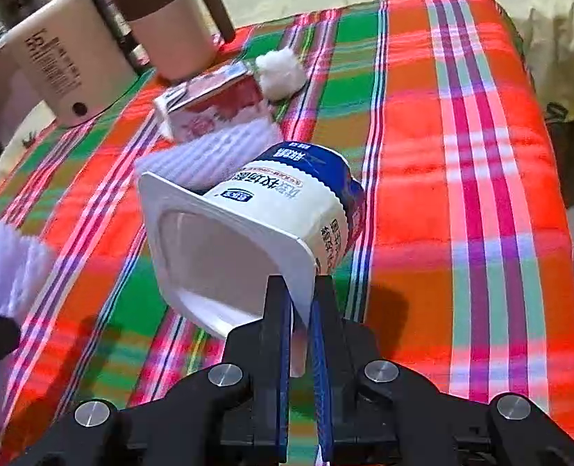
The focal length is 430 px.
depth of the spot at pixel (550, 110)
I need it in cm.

The depth is 52.9 cm.

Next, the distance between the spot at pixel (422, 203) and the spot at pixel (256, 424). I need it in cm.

That's roughly 18.1 cm.

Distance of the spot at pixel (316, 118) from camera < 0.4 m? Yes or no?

Yes

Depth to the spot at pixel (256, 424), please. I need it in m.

About 0.072 m.

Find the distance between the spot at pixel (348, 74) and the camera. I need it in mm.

Depth: 337 mm.

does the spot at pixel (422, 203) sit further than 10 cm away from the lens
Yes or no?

Yes

